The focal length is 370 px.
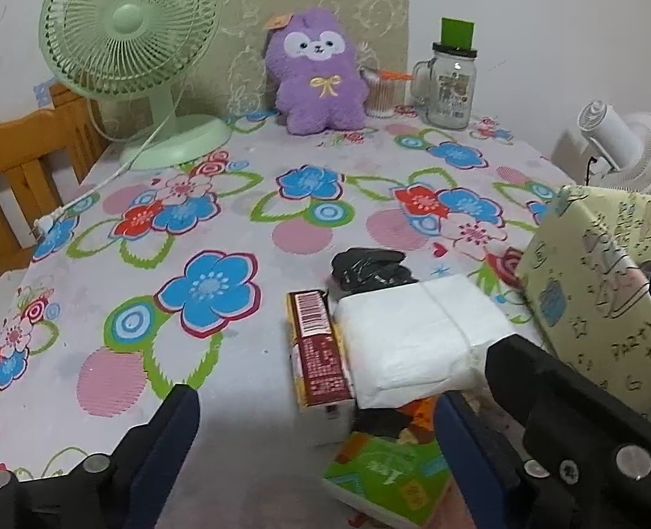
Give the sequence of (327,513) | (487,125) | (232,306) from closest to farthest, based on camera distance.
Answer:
1. (327,513)
2. (232,306)
3. (487,125)

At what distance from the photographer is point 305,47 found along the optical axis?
1.561 ft

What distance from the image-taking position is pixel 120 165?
465mm

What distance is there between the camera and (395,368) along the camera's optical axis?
0.160m

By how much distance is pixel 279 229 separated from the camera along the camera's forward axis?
33.4 centimetres

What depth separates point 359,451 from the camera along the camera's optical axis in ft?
0.504

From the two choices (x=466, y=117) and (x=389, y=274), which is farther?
(x=466, y=117)

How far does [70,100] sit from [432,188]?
1.878 feet

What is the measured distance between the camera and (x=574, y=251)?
0.199 m

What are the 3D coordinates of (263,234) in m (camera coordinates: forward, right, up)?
(0.328, -0.055, 0.027)

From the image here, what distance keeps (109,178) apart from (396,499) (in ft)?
1.610

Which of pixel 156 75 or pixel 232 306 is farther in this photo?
pixel 156 75

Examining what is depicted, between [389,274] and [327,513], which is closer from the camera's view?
[327,513]

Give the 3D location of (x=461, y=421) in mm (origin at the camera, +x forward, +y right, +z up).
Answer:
(89, 37, -42)

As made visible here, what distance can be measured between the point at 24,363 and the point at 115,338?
0.090 metres

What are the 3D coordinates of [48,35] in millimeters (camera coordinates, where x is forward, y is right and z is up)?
(266, -306, 269)

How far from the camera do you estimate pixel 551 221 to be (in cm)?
22.0

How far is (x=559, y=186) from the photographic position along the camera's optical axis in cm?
42.7

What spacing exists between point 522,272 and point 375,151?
0.892ft

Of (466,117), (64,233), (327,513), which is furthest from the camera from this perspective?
(466,117)

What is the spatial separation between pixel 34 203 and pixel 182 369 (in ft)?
2.028

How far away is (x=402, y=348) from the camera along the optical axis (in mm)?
168

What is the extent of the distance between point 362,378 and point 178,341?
0.140 metres
